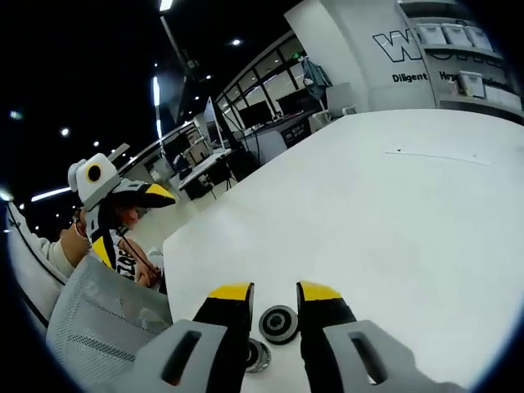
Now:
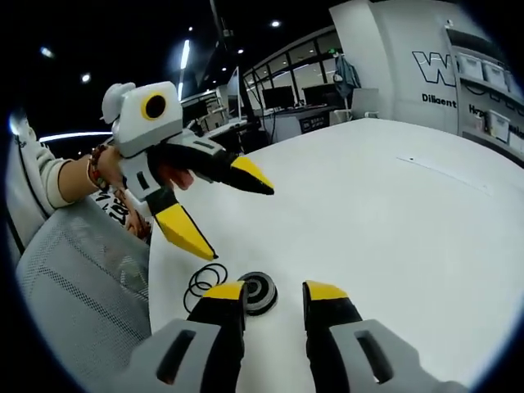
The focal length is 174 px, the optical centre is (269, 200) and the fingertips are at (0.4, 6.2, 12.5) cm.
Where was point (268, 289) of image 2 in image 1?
[291, 321]
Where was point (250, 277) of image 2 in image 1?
[274, 310]
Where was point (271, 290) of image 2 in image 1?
[293, 320]
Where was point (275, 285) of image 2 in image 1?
[296, 314]
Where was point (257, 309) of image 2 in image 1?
[284, 340]
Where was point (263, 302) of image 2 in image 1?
[288, 333]
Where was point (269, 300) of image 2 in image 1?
[294, 330]
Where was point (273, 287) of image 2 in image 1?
[295, 318]
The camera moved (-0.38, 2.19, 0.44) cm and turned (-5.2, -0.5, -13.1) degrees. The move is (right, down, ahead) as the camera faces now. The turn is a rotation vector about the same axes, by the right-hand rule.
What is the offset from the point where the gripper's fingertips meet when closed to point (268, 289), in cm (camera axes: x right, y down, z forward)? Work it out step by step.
In image 1: (291, 321)
Lens distortion: too large to triangulate
Depth ≈ 14.4 cm
Right of the camera ≈ -0.1 cm
Down from the camera ≈ 8.1 cm
Offset = (right, down, depth) - fingertips = (-0.1, 8.1, 14.4) - (0.4, 6.2, 12.5) = (-0.5, 1.9, 1.9) cm
Between the fingers? no
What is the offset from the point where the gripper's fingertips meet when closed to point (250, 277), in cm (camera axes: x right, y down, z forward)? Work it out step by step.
In image 1: (274, 310)
Lens distortion: too large to triangulate
Depth ≈ 15.8 cm
Right of the camera ≈ -1.9 cm
Down from the camera ≈ 7.5 cm
Offset = (right, down, depth) - fingertips = (-1.9, 7.5, 15.8) - (0.4, 6.2, 12.5) = (-2.3, 1.3, 3.3) cm
Between the fingers? no
